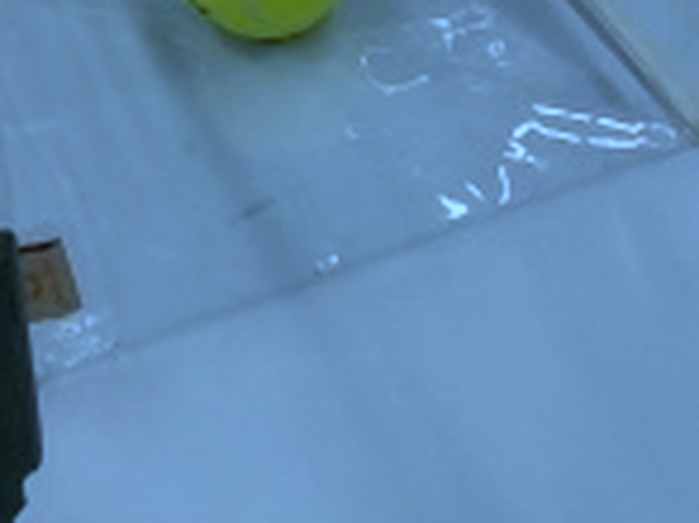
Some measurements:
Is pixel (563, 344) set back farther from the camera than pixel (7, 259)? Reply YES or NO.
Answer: YES
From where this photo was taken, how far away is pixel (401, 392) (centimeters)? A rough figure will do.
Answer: Maybe 31 centimetres.
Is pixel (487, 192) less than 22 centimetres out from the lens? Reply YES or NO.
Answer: NO
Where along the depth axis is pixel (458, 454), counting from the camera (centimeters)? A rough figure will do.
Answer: Roughly 29 centimetres.
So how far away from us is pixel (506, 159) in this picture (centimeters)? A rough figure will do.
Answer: 35 centimetres.
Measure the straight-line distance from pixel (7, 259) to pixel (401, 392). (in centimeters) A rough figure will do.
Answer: About 23 centimetres apart.
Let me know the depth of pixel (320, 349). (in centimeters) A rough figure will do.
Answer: The depth is 31 centimetres.
